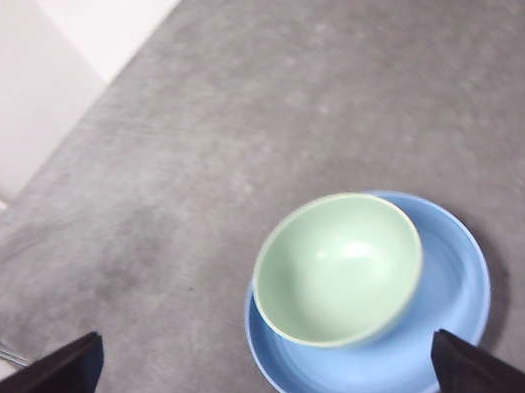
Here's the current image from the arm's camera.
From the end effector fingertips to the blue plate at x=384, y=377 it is 0.247 m.
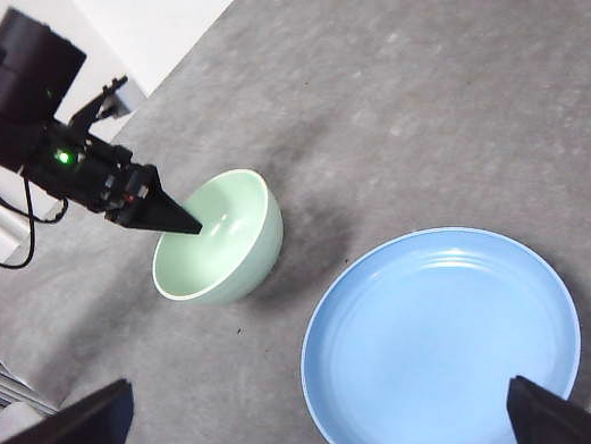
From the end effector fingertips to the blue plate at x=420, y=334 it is 0.282 m.
